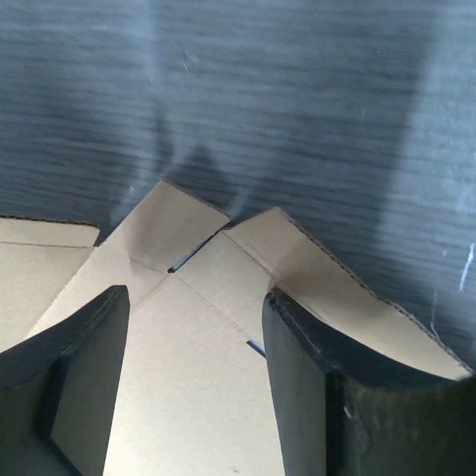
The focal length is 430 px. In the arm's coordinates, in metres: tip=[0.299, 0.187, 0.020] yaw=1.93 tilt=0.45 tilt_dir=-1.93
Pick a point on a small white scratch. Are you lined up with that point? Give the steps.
Small white scratch: pixel (470, 258)
Going straight down, the gripper lands at: (201, 279)
Offset right in the picture ≈ 0.080 m
Offset up in the picture ≈ 0.028 m
Picture right, in the arm's axes = (cos(yaw), sin(yaw)) = (cos(1.93), sin(1.93)) = (-0.352, 0.936)
Picture up, in the arm's axes = (-sin(yaw), cos(yaw)) = (-0.936, -0.352)
Move = offset right * picture right + offset up * picture up = 0.080 * (-0.352, 0.936) + 0.028 * (-0.936, -0.352) = (-0.054, 0.065) m
Goal = tip + move = (0.299, 0.187) + (-0.054, 0.065) = (0.245, 0.252) m
Distance to move = sqrt((-0.054)^2 + 0.065^2) = 0.085 m
Lined up (within 0.02 m)? 0.085 >= 0.02, so no
